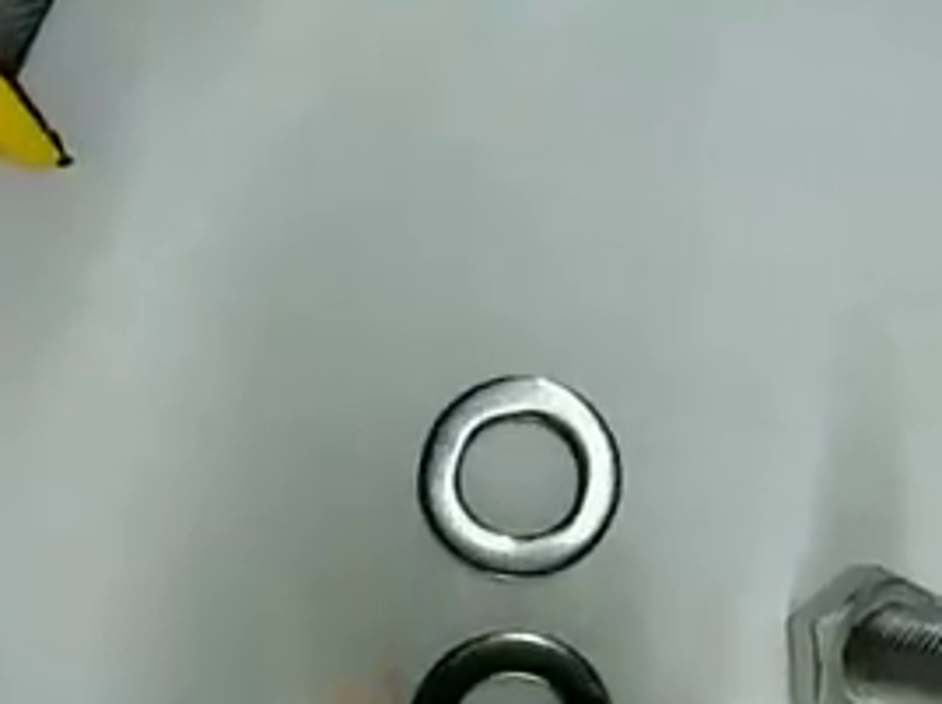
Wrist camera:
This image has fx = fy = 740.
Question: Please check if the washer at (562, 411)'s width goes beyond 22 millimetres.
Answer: yes

